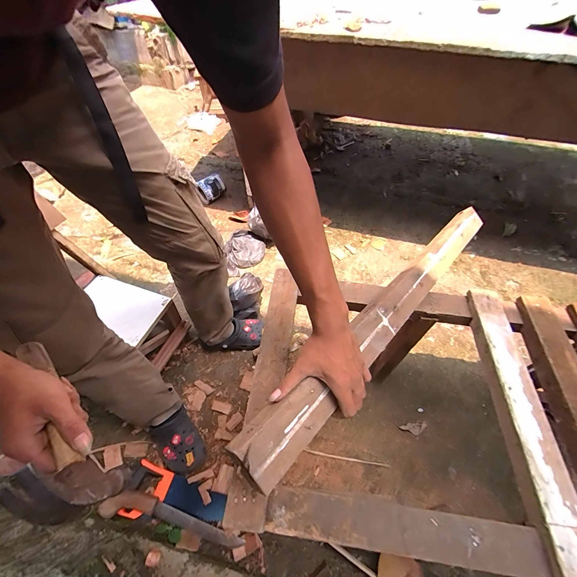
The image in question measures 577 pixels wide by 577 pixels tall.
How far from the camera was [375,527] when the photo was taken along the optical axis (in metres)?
0.387

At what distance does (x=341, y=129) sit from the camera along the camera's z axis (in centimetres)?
202.6

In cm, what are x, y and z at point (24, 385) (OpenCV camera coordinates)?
(-28.2, 10.4, 30.2)

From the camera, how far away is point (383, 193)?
156.2 cm

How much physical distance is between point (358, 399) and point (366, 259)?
0.943 m

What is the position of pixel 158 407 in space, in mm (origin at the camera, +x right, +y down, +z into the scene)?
(-328, 302, 713)

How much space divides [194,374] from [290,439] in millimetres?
675

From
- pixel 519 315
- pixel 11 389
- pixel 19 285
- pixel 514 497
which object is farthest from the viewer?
pixel 514 497

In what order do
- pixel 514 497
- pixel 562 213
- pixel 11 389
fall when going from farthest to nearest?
pixel 562 213 → pixel 514 497 → pixel 11 389

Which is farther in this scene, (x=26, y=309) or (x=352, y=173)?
(x=352, y=173)

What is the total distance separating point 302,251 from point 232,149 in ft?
5.792

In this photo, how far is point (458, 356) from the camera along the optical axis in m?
1.004

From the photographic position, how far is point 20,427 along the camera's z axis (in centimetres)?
28.9

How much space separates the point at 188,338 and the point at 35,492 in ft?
2.496

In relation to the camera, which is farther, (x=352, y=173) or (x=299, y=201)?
(x=352, y=173)

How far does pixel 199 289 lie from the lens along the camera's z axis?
2.381 ft

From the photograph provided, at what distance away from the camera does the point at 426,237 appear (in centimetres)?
131.5

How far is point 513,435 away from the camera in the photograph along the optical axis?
0.456 meters

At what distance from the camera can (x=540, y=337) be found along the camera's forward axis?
0.556 metres

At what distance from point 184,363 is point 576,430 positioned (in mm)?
959

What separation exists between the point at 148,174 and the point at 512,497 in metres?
1.145

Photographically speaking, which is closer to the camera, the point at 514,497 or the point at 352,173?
the point at 514,497

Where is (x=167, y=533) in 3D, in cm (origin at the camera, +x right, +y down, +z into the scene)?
(-28.8, 58.4, 67.4)
